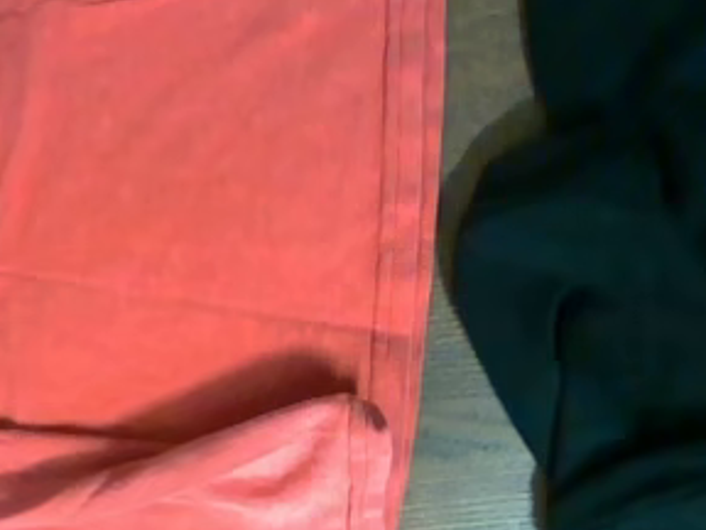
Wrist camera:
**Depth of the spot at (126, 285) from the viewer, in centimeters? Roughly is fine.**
About 31 centimeters.

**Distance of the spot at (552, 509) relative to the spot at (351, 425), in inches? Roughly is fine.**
About 3 inches.

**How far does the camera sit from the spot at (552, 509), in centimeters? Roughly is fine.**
About 30 centimeters.

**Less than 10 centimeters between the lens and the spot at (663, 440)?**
No.

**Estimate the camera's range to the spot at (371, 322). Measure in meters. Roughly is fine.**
About 0.31 meters.

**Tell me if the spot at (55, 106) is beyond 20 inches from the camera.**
No.

